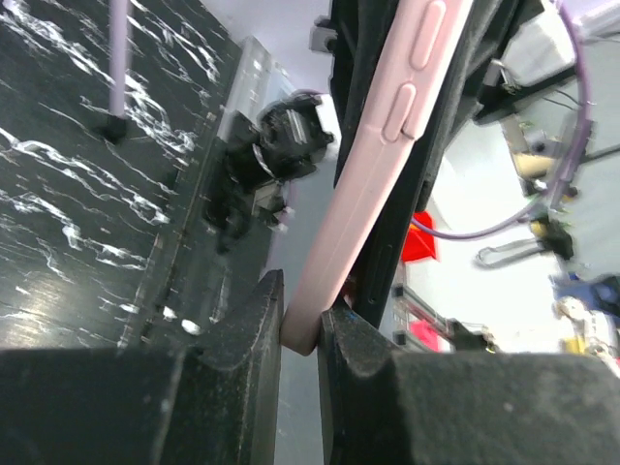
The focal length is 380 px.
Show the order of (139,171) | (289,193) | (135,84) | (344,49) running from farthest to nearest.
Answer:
(289,193), (135,84), (139,171), (344,49)

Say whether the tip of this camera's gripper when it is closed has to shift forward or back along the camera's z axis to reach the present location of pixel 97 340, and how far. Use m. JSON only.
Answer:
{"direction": "forward", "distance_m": 0.173}

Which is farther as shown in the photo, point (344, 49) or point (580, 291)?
point (580, 291)

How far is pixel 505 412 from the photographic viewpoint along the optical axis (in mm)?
30

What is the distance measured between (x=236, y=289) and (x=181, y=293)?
7.8 cm

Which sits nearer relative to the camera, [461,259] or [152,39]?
[152,39]

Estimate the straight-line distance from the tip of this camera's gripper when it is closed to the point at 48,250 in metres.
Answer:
0.266

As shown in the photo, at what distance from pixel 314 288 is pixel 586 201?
9.194ft

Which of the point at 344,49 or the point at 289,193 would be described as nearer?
the point at 344,49

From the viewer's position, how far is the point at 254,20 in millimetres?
639

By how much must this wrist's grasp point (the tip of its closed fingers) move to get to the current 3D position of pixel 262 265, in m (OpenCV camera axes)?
(-0.054, 0.023, 0.367)

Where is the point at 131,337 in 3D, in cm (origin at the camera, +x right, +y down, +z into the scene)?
(-15.9, 9.4, 34.9)

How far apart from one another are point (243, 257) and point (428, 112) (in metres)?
0.432

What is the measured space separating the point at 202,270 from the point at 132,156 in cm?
14.6

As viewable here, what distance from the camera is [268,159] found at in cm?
46.3

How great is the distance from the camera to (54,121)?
348 millimetres

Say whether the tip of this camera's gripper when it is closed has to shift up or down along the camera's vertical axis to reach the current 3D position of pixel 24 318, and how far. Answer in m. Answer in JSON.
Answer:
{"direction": "down", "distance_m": 0.045}

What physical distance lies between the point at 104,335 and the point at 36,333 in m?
0.052

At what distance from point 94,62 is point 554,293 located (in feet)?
7.534

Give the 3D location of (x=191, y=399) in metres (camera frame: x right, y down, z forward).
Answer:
(-0.010, 0.015, 0.035)

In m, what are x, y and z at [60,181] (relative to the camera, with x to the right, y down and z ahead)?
(-0.217, -0.048, 0.337)

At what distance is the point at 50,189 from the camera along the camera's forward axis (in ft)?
1.077

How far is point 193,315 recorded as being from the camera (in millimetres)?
410

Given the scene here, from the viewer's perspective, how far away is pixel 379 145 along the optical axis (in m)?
0.081

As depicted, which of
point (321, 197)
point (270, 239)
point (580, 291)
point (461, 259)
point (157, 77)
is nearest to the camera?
point (157, 77)

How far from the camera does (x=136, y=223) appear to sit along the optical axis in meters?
0.385

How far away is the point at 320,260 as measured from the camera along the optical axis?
9.8 cm
